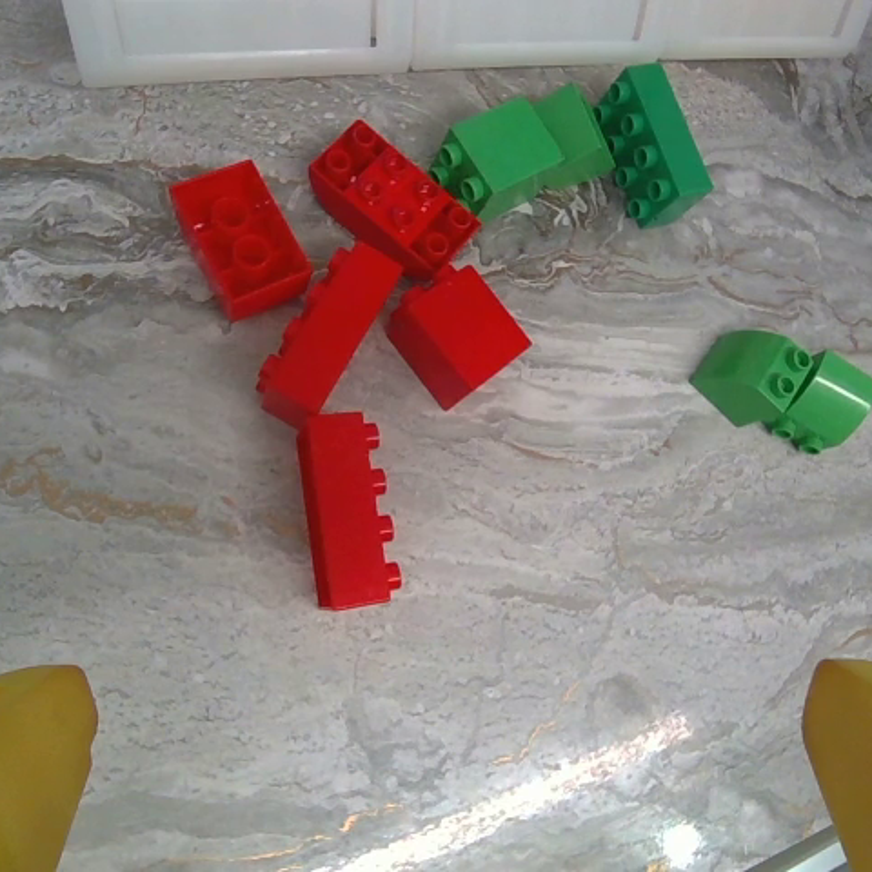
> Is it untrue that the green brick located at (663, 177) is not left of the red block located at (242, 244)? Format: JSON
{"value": "no"}
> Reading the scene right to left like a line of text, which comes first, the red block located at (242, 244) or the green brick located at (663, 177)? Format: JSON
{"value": "the green brick"}
